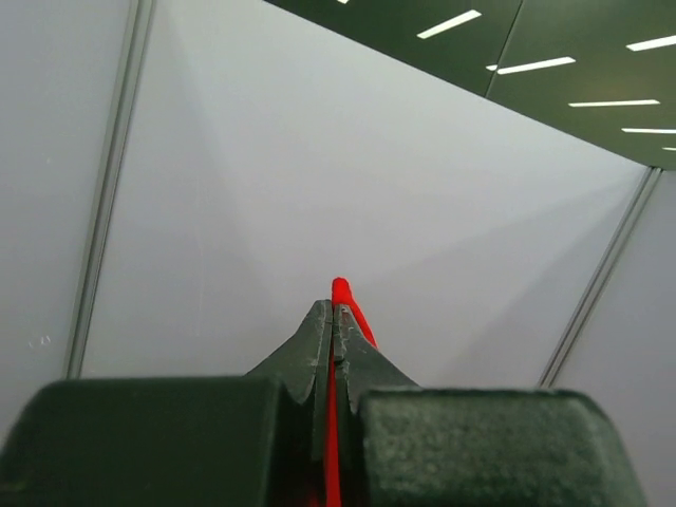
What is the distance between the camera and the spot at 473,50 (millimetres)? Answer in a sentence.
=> From the viewpoint of this photo, the spot at 473,50 is 2110 mm away.
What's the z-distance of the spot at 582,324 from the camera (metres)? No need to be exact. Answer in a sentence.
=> Relative to the camera, the spot at 582,324 sits at a depth of 1.11 m.
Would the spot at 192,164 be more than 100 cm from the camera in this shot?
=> No
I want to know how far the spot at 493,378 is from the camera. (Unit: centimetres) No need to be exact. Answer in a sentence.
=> The estimated depth of the spot at 493,378 from the camera is 116 cm.
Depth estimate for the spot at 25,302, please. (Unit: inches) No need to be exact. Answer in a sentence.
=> The camera is separated from the spot at 25,302 by 25 in.
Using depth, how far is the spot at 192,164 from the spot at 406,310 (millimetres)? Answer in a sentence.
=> A string stretched from the spot at 192,164 to the spot at 406,310 would measure 593 mm.
